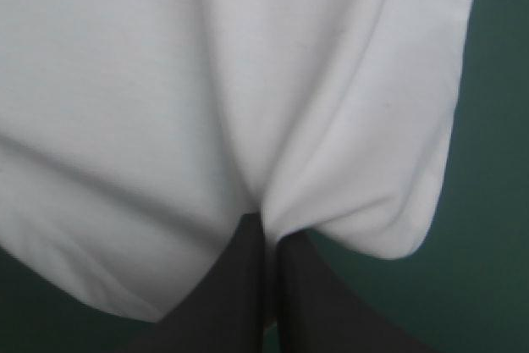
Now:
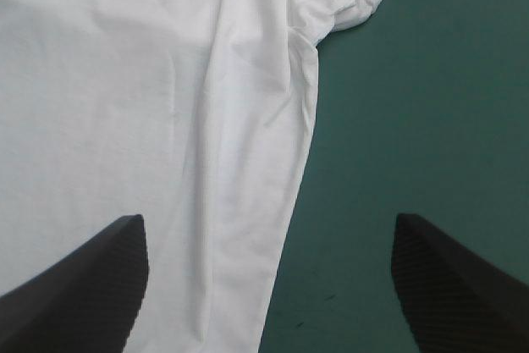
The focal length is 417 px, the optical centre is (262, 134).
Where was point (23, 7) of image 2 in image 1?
out of view
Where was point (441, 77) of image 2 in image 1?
out of view
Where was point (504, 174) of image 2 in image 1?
out of view
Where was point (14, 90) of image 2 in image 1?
out of view
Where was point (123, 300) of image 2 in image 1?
on the gripper
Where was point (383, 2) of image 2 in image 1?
out of view
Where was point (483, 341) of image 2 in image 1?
on the gripper
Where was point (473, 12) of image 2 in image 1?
out of view
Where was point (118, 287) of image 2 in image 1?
on the gripper
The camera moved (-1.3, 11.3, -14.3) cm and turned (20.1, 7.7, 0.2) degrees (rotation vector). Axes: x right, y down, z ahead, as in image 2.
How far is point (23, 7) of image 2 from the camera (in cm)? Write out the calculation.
Same point in image 1: out of view, so can't triangulate
Depth by eye ≈ 40.1 cm
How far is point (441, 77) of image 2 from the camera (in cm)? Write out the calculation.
Same point in image 1: out of view, so can't triangulate
Depth by eye ≈ 41.1 cm
